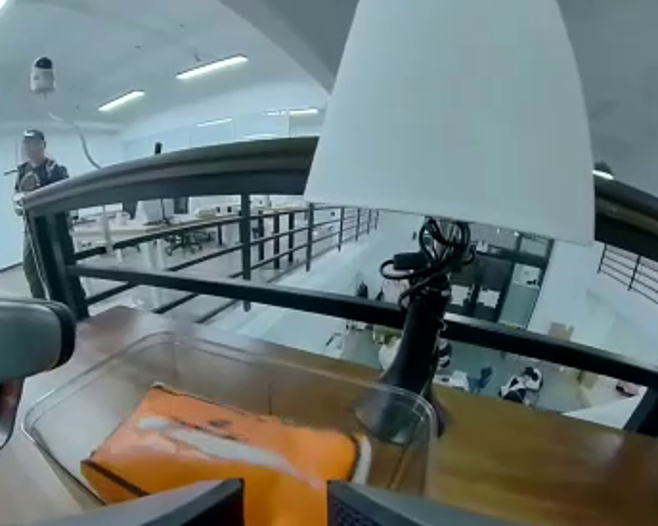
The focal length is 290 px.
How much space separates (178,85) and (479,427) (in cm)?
623.5

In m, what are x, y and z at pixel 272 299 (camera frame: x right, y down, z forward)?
(-0.097, 0.061, 0.496)

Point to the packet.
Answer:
[220, 450]

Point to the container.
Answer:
(108, 370)

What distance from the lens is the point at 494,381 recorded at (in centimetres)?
428.3

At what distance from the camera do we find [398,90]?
0.519 ft

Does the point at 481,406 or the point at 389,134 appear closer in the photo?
the point at 389,134

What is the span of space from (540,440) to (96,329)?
666 mm

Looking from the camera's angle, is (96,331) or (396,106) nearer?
(396,106)

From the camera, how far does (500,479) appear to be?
198 mm

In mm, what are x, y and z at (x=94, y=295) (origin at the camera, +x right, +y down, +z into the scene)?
(-851, 71, 865)

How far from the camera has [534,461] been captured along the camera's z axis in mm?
218

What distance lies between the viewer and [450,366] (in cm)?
471.3

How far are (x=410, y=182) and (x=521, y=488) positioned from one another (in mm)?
267

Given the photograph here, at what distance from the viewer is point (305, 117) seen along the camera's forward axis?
4.72 meters

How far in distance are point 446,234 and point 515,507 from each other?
233 mm

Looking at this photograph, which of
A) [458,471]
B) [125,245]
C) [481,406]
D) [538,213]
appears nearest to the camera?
[538,213]

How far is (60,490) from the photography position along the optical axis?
0.388 ft

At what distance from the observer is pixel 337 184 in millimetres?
182
